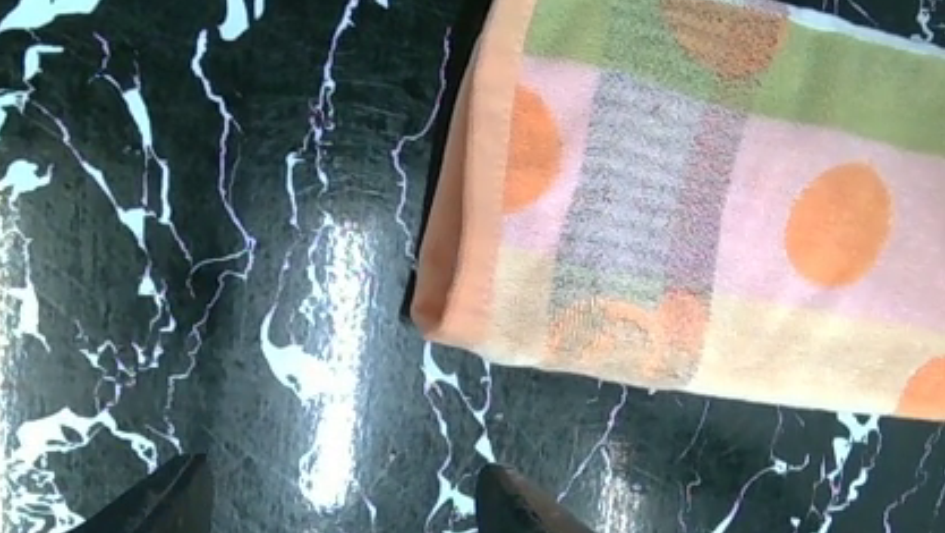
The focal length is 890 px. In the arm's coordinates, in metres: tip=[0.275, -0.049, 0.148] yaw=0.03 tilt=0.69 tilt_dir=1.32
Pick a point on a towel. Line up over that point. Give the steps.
Towel: pixel (717, 189)
Spot straight below the gripper: (250, 339)
Gap right in the picture ≈ 0.156 m
Gap up in the picture ≈ 0.048 m
Picture right, in the arm's axes = (cos(yaw), sin(yaw)) = (cos(0.03), sin(0.03)) = (1.000, 0.030)
Picture up, in the arm's axes = (-sin(yaw), cos(yaw)) = (-0.030, 1.000)
Move = gap right × picture right + gap up × picture up = 0.156 × (1.000, 0.030) + 0.048 × (-0.030, 1.000) = (0.155, 0.053) m
Target = tip + move = (0.275, -0.049) + (0.155, 0.053) = (0.430, 0.004) m
Distance to move = √(0.155² + 0.053²) = 0.164 m
Lined up before moving (within 0.02 m)? 0.164 ≥ 0.02, so no
